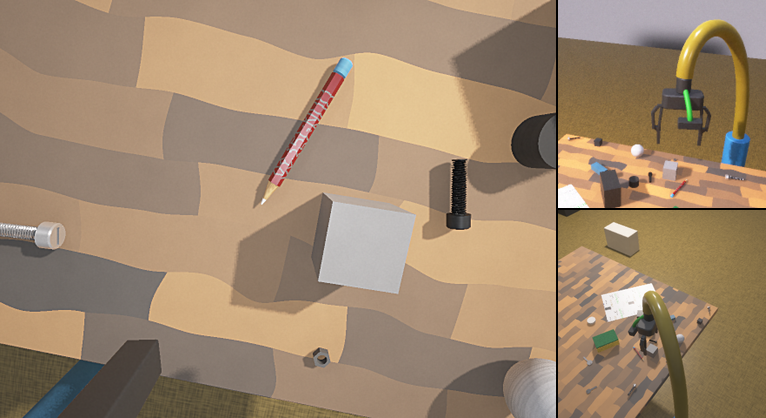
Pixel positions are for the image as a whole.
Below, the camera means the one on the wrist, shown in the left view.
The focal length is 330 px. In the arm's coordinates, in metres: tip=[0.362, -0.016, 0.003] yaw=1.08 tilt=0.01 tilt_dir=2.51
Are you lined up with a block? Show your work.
Block: at (361, 243)
Going straight down, the gripper lands at: (326, 266)
Offset right in the image ≈ 0.017 m
Offset up in the image ≈ 0.011 m
Image right, in the arm's axes = (cos(yaw), sin(yaw)) = (cos(1.08), sin(1.08)) = (0.471, 0.882)
Image up, in the arm's axes = (-sin(yaw), cos(yaw)) = (-0.882, 0.471)
Move = offset right * image right + offset up * image up = 0.017 * (0.471, 0.882) + 0.011 * (-0.882, 0.471) = (-0.002, 0.020) m
New position = tip + move = (0.362, -0.016) + (-0.002, 0.020) = (0.360, 0.004) m
Length of the move = sqrt((-0.002)^2 + 0.020^2) = 0.02010 m
Lined up (within 0.02 m)? 0.02010 >= 0.02, so no
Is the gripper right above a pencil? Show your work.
Pencil: at (307, 126)
Going straight down, the gripper lands at: (326, 266)
Offset right in the image ≈ -0.005 m
Offset up in the image ≈ 0.068 m
Image right, in the arm's axes = (cos(yaw), sin(yaw)) = (cos(1.08), sin(1.08)) = (0.471, 0.882)
Image up, in the arm's axes = (-sin(yaw), cos(yaw)) = (-0.882, 0.471)
Move = offset right * image right + offset up * image up = -0.005 * (0.471, 0.882) + 0.068 * (-0.882, 0.471) = (-0.062, 0.028) m
New position = tip + move = (0.362, -0.016) + (-0.062, 0.028) = (0.300, 0.012) m
Length of the move = sqrt((-0.062)^2 + 0.028^2) = 0.068 m
Lined up (within 0.02 m)? 0.068 >= 0.02, so no
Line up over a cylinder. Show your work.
Cylinder: at (536, 142)
Going straight down, the gripper lands at: (326, 266)
Offset right in the image ≈ 0.109 m
Offset up in the image ≈ 0.055 m
Image right, in the arm's axes = (cos(yaw), sin(yaw)) = (cos(1.08), sin(1.08)) = (0.471, 0.882)
Image up, in the arm's axes = (-sin(yaw), cos(yaw)) = (-0.882, 0.471)
Move = offset right * image right + offset up * image up = 0.109 * (0.471, 0.882) + 0.055 * (-0.882, 0.471) = (0.003, 0.122) m
New position = tip + move = (0.362, -0.016) + (0.003, 0.122) = (0.365, 0.106) m
Length of the move = sqrt(0.003^2 + 0.122^2) = 0.122 m
Lined up to begin with (within 0.02 m)? 0.122 >= 0.02, so no
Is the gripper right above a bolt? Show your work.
Bolt: at (459, 198)
Going straight down, the gripper lands at: (326, 266)
Offset right in the image ≈ 0.078 m
Offset up in the image ≈ 0.027 m
Image right, in the arm's axes = (cos(yaw), sin(yaw)) = (cos(1.08), sin(1.08)) = (0.471, 0.882)
Image up, in the arm's axes = (-sin(yaw), cos(yaw)) = (-0.882, 0.471)
Move = offset right * image right + offset up * image up = 0.078 * (0.471, 0.882) + 0.027 * (-0.882, 0.471) = (0.013, 0.082) m
New position = tip + move = (0.362, -0.016) + (0.013, 0.082) = (0.375, 0.066) m
Length of the move = sqrt(0.013^2 + 0.082^2) = 0.083 m
Lined up (within 0.02 m)? 0.083 >= 0.02, so no
